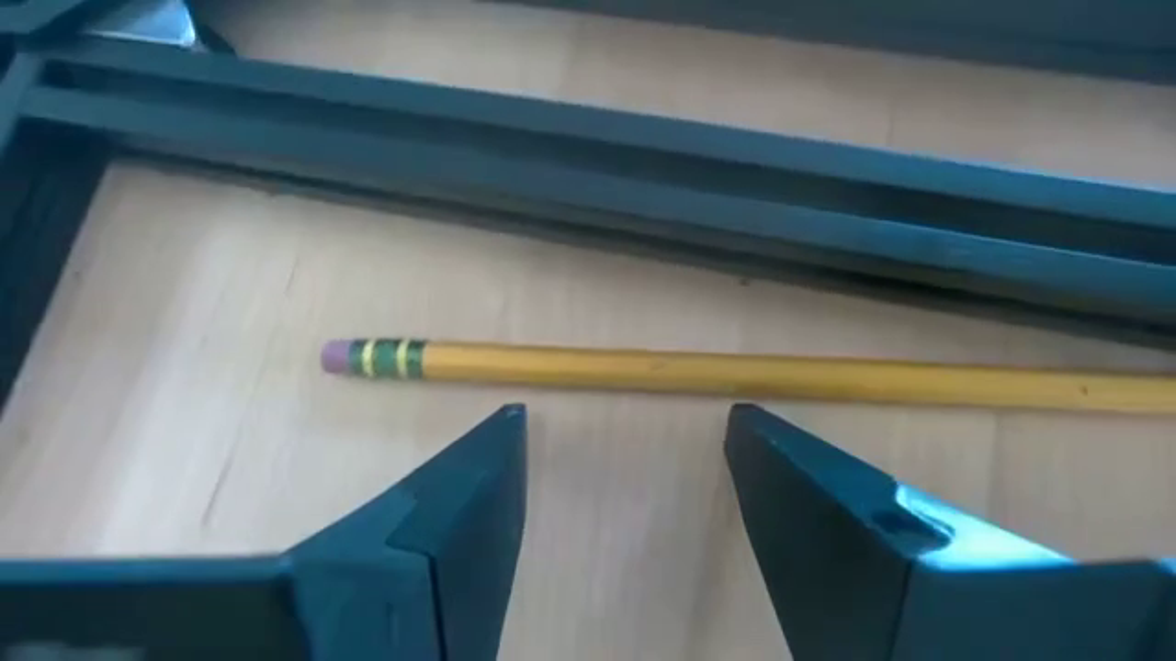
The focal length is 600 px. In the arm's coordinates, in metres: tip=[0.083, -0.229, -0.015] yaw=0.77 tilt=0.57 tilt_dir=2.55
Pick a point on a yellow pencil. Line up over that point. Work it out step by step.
Yellow pencil: at (737, 373)
Going straight down, the gripper lands at: (643, 432)
Offset right in the image ≈ 0.017 m
Offset up in the image ≈ 0.010 m
Image right, in the arm's axes = (cos(yaw), sin(yaw)) = (cos(0.77), sin(0.77)) = (0.718, 0.696)
Image up, in the arm's axes = (-sin(yaw), cos(yaw)) = (-0.696, 0.718)
Move = offset right · image right + offset up · image up = 0.017 · (0.718, 0.696) + 0.010 · (-0.696, 0.718) = (0.005, 0.019) m
Goal = tip + move = (0.083, -0.229) + (0.005, 0.019) = (0.088, -0.210) m
Length of the move = √(0.005² + 0.019²) = 0.01965 m
Lined up before moving (within 0.02 m)? 0.01965 < 0.02, so yes
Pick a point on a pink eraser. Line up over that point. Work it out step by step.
Pink eraser: at (339, 358)
Going straight down, the gripper lands at: (643, 432)
Offset right in the image ≈ -0.058 m
Offset up in the image ≈ 0.013 m
Image right, in the arm's axes = (cos(yaw), sin(yaw)) = (cos(0.77), sin(0.77)) = (0.718, 0.696)
Image up, in the arm's axes = (-sin(yaw), cos(yaw)) = (-0.696, 0.718)
Move = offset right · image right + offset up · image up = -0.058 · (0.718, 0.696) + 0.013 · (-0.696, 0.718) = (-0.051, -0.031) m
Goal = tip + move = (0.083, -0.229) + (-0.051, -0.031) = (0.032, -0.260) m
Length of the move = √((-0.051)² + (-0.031)²) = 0.060 m
Lined up before moving (within 0.02 m)? 0.060 ≥ 0.02, so no
